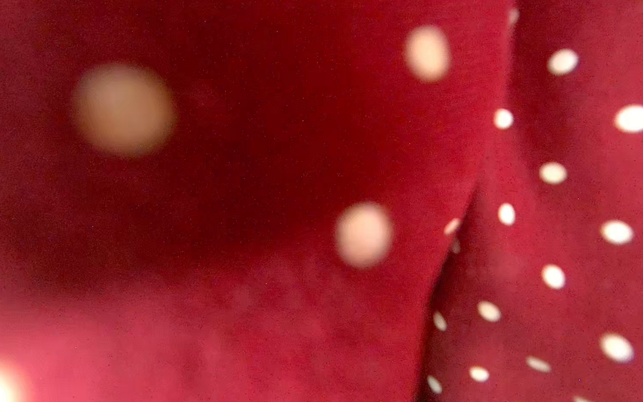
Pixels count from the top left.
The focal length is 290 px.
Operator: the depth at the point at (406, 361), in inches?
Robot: approx. 2.7 inches
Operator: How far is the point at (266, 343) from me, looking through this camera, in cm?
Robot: approx. 5.4 centimetres
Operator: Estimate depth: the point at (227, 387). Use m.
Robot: approx. 0.052 metres
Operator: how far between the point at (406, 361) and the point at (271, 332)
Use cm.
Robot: approx. 3.4 centimetres
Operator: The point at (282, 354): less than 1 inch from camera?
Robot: no
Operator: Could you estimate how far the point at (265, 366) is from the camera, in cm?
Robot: approx. 5.4 centimetres
